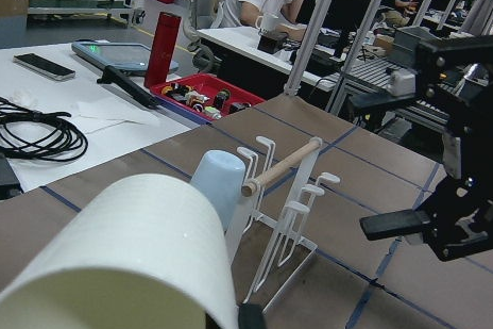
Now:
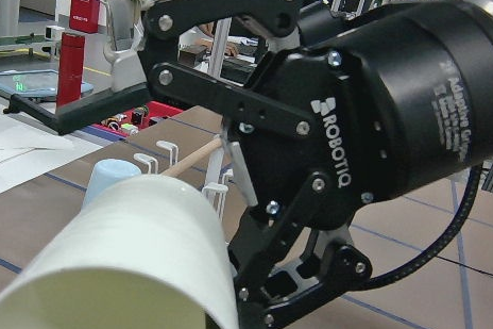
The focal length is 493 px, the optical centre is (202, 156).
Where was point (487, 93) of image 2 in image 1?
moved
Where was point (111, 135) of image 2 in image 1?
[195, 117]
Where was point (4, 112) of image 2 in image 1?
[98, 82]
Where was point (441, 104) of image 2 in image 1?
moved
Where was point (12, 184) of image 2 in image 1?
[110, 155]
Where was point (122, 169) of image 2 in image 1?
[229, 162]
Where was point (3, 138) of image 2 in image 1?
[97, 108]
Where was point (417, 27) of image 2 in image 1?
moved
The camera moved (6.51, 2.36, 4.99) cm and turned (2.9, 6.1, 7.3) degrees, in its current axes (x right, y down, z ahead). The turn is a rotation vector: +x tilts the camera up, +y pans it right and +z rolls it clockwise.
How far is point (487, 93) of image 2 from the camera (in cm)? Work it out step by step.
In image 1: it moved, so can't triangulate
Depth by eye ~ 19.0 cm
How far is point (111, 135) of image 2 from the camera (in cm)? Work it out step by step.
In image 1: (195, 117)
Lens distortion: small
With the camera's turn undone = (195, 117) rotated by (-2.9, -6.1, -7.3) degrees = (139, 146)
Parallax in x = 139 - 111 = 28 px
Pixels from centre = 139 - 202 = -63 px
Depth = (focal length * move right - pixels from centre * move ahead) / parallax = (493 * 6.51 - (-63) * 4.99) / 28 = (3209.43 - (-314.37)) / 28 = 3523.8 / 28 = 125.9 cm
